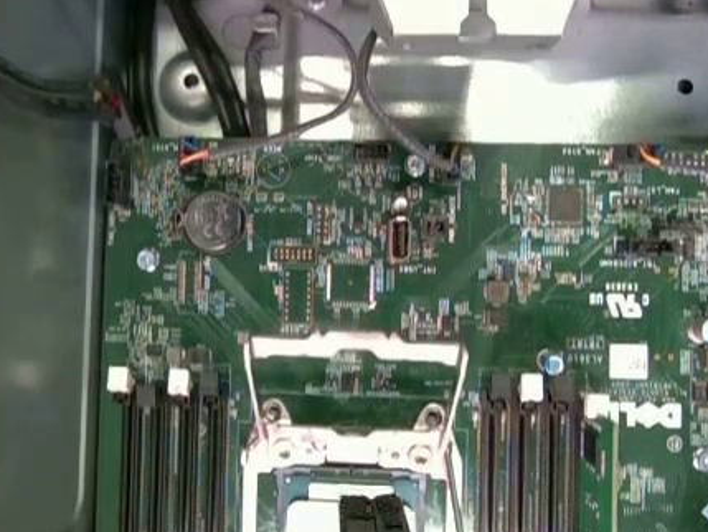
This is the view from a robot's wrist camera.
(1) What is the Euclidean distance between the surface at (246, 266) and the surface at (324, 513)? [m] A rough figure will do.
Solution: Taking depth into account, the surface at (246, 266) and the surface at (324, 513) are 0.09 meters apart.
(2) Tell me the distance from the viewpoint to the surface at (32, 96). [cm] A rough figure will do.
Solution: The z-distance from the camera to the surface at (32, 96) is 16 centimeters.
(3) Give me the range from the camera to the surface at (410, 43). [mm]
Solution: The distance from the camera to the surface at (410, 43) is 155 millimeters.
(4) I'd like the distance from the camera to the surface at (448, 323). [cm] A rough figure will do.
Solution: The range from the camera to the surface at (448, 323) is 23 centimeters.
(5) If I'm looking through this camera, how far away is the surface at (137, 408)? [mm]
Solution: The range from the camera to the surface at (137, 408) is 225 millimeters.
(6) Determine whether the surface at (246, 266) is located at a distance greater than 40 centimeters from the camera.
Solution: no
